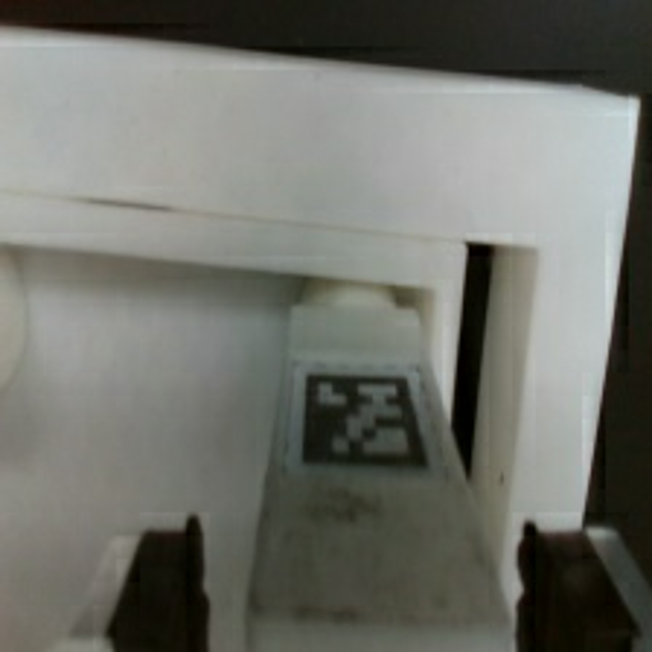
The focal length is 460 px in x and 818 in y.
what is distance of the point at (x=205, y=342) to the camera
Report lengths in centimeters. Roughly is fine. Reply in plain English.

I'd say 14 cm.

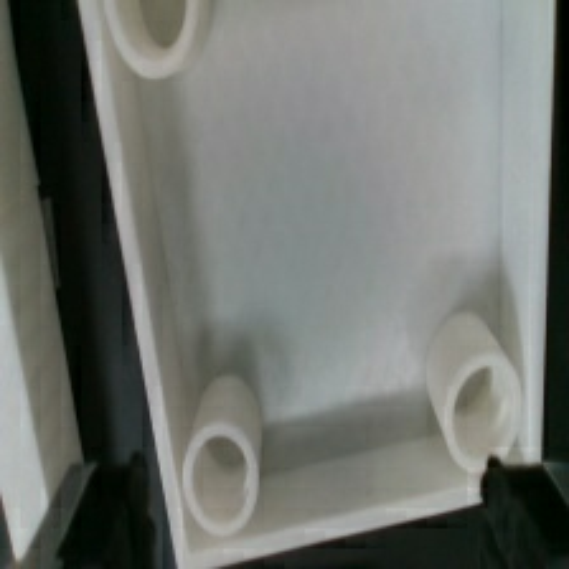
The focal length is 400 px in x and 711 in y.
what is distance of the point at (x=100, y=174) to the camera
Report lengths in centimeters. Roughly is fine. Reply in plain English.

I'd say 18 cm.

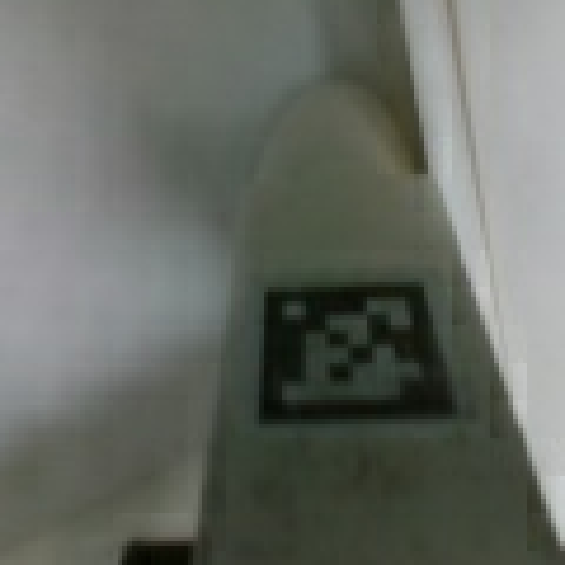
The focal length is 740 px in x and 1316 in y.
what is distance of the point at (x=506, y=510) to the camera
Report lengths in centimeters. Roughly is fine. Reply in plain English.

I'd say 7 cm.

